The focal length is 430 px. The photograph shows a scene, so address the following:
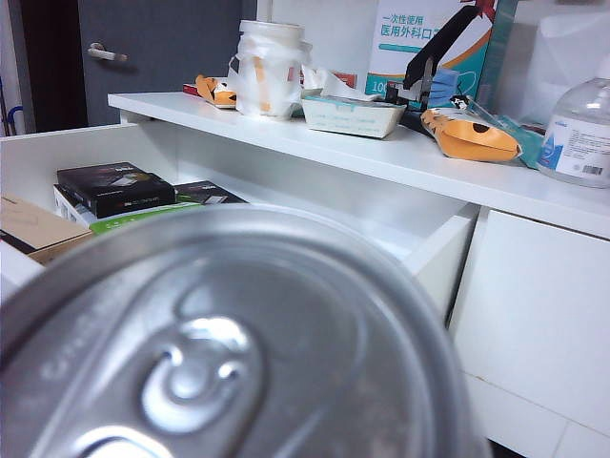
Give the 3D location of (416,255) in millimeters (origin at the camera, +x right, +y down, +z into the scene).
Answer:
(89, 23, 363)

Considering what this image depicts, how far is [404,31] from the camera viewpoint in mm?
887

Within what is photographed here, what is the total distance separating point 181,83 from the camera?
1.39 m

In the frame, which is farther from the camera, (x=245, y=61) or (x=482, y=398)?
(x=245, y=61)

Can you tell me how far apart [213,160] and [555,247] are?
531 millimetres

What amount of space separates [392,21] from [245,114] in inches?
17.50

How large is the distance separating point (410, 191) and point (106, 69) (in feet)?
4.29

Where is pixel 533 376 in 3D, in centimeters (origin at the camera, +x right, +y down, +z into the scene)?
(22.8, 15.2, 44.6)

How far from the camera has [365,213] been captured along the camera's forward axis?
23.71 inches

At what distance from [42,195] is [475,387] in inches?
24.11

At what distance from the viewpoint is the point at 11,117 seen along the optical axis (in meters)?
2.01

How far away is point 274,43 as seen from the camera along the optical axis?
586mm

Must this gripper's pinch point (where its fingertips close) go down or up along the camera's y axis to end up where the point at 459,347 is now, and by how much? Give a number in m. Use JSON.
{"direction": "down", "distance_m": 0.096}

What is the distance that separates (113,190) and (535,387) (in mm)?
526

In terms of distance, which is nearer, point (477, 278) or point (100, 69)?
point (477, 278)

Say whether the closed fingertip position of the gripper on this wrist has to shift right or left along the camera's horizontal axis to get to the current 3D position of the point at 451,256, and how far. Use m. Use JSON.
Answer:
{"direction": "right", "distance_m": 0.145}

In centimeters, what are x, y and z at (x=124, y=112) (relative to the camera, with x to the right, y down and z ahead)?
(-30.1, -18.7, 70.5)

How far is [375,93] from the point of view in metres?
0.95

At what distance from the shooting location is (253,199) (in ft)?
2.32

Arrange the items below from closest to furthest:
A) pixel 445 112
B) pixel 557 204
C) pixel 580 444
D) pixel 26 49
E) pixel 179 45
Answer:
1. pixel 557 204
2. pixel 580 444
3. pixel 445 112
4. pixel 179 45
5. pixel 26 49

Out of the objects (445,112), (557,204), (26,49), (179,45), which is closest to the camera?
(557,204)

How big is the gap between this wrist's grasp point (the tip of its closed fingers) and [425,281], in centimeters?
28.9

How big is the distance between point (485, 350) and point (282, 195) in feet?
1.18

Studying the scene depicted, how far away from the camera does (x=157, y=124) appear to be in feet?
2.42

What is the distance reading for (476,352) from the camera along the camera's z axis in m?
0.47

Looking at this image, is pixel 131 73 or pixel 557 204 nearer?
pixel 557 204

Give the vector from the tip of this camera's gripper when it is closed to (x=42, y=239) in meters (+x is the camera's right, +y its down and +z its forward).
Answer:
(-0.245, -0.025, 0.316)
